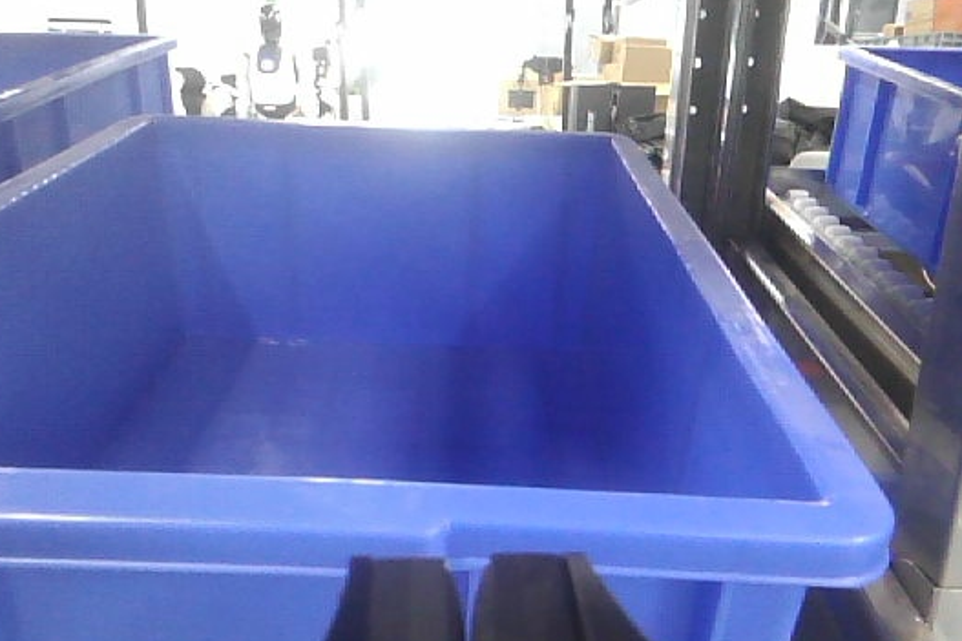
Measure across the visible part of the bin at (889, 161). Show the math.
Physical size ≈ 21.4 cm
Opposite edges: (878, 228), (909, 50)
Apparent size = √((909 - 878)² + (228 - 50)²) = 181 px
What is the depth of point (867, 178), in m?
1.042
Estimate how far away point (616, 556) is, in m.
0.231
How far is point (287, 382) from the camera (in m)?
0.643
